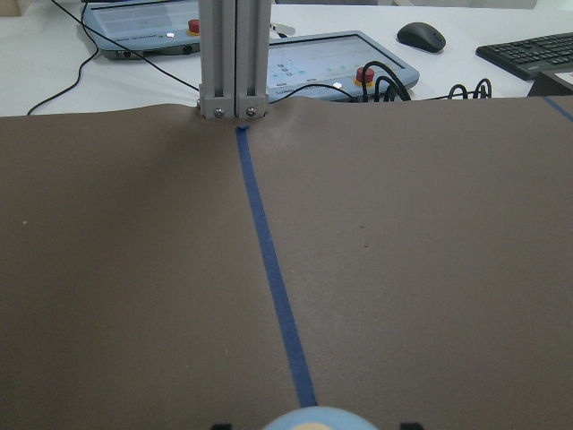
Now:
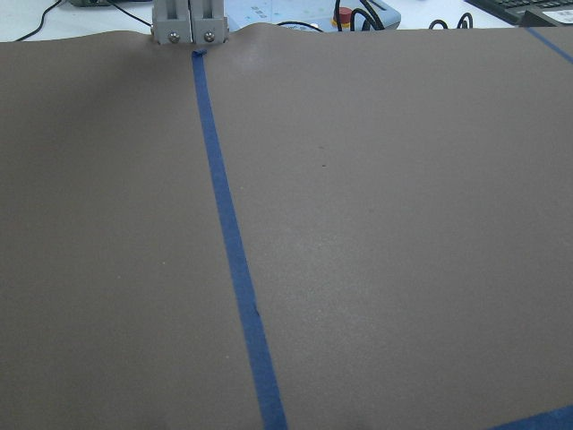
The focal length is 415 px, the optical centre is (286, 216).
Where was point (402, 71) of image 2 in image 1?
[430, 145]
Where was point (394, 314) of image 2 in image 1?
[442, 405]
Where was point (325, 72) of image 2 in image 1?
[359, 146]
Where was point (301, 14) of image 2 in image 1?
[324, 72]
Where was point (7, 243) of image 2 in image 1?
[85, 329]
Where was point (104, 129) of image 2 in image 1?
[161, 208]
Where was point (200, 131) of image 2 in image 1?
[250, 210]
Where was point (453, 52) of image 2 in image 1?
[476, 124]
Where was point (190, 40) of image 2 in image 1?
[233, 115]
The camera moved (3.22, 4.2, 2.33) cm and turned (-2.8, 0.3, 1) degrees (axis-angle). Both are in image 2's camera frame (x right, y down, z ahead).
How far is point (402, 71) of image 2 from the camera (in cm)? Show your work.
Same point in image 1: (430, 145)
Lens distortion: small
With the camera's turn undone = (430, 145) rotated by (2.8, -0.3, -1) degrees = (428, 122)
Parallax in y = 122 - 71 = 51 px
Pixels from centre = 122 - 216 = -94 px
Depth = (focal length × move down - pixels from centre × move ahead) / parallax = (415 × 4.2 - (-94) × 2.33) / 51 = (1743 - (-219.02)) / 51 = 1962.02 / 51 = 38.5 cm
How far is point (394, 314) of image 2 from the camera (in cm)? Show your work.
Same point in image 1: (442, 405)
Lens distortion: small
With the camera's turn undone = (442, 405) rotated by (2.8, -0.3, -1) degrees = (439, 378)
Parallax in y = 378 - 314 = 64 px
Pixels from centre = 378 - 216 = 162 px
Depth = (focal length × move down - pixels from centre × move ahead) / parallax = (415 × 4.2 - 162 × 2.33) / 64 = (1743 - 377.46) / 64 = 1365.54 / 64 = 21.3 cm
